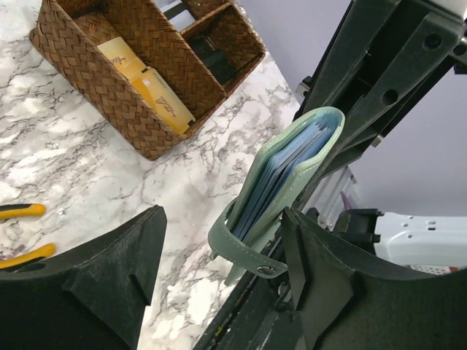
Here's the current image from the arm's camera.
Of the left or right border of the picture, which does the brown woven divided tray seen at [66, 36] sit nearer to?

left

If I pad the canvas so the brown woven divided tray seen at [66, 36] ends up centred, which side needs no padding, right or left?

right

